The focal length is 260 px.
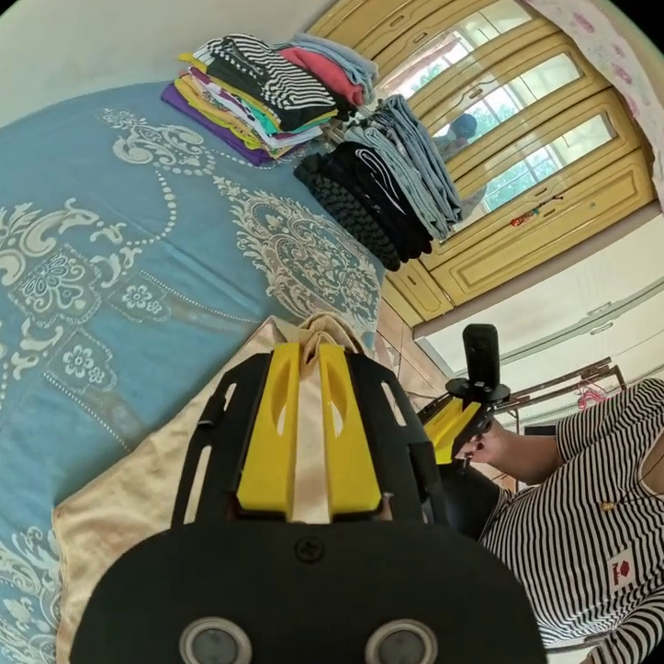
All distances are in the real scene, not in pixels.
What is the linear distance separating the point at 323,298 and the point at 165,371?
41.7cm

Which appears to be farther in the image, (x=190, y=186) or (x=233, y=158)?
(x=233, y=158)

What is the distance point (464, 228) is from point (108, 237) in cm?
206.8

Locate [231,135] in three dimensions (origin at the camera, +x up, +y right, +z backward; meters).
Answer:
(0.646, -0.305, -0.662)

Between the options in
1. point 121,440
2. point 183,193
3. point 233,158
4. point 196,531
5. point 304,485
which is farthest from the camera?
point 233,158

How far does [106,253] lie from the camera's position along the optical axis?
0.326 metres

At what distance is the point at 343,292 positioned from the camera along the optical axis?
0.722 m

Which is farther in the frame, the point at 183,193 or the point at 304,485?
the point at 183,193

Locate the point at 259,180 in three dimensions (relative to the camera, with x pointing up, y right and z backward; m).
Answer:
(0.465, -0.210, -0.694)

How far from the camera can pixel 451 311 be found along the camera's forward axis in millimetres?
2362

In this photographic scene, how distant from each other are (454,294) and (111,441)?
7.950 feet

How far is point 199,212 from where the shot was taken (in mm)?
499

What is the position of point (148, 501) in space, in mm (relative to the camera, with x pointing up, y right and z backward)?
(-215, -234, -229)

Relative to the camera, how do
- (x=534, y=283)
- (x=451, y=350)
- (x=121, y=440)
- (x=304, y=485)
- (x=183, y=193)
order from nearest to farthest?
(x=121, y=440) < (x=304, y=485) < (x=183, y=193) < (x=534, y=283) < (x=451, y=350)

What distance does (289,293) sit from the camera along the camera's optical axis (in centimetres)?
58.2

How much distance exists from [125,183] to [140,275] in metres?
0.256

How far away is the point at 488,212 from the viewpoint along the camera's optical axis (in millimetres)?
1618

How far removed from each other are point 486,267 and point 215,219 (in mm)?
2109

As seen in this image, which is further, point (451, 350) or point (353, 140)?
point (451, 350)

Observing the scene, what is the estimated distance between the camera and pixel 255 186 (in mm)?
670

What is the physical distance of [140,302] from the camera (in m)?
0.346

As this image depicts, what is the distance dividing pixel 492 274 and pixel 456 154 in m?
1.018

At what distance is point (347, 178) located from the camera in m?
0.783
